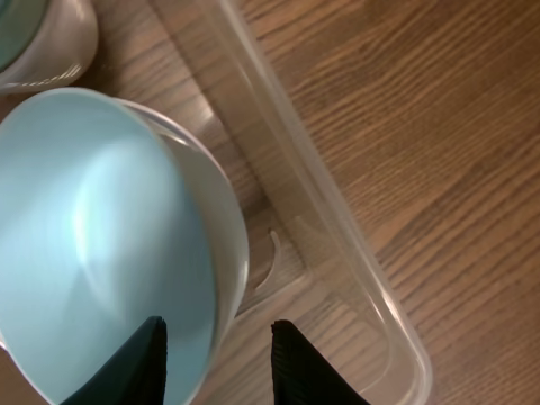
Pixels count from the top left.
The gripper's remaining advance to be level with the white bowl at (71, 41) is 10 cm.
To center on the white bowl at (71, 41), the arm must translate left.
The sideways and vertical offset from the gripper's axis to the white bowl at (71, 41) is 6 cm left and 7 cm up.
